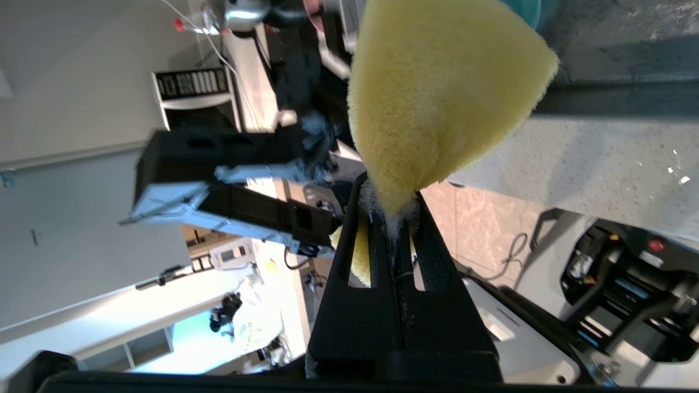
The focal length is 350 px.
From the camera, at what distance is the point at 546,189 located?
0.399m

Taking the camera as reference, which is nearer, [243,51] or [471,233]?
[243,51]

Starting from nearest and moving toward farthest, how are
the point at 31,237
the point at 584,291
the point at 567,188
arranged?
1. the point at 567,188
2. the point at 584,291
3. the point at 31,237

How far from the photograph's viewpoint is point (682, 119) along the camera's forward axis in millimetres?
286

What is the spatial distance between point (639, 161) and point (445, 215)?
1.477m

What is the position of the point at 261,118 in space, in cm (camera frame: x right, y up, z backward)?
(-30.2, 26.8, -121.8)

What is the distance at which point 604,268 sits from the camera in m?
0.967

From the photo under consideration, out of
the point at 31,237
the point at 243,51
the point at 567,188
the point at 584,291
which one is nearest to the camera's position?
the point at 567,188

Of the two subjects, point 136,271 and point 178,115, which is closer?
point 178,115

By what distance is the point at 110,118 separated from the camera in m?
1.477

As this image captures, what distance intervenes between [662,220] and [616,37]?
29.1cm

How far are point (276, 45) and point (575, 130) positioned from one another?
82.1 cm

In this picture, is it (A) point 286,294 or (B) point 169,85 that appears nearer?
(B) point 169,85

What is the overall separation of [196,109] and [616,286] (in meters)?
1.430

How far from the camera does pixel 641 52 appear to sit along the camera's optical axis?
446 mm

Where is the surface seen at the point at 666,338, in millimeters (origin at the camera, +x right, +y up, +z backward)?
(879, -394, -956)

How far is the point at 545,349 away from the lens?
0.460 meters

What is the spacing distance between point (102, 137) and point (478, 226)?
1.679 meters

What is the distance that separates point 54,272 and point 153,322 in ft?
6.498

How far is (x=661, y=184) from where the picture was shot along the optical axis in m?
0.306

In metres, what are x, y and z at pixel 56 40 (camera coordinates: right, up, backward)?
(-1.137, 0.605, -1.362)

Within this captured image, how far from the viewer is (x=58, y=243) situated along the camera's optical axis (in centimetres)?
141.2

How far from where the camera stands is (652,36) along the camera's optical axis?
0.434 meters
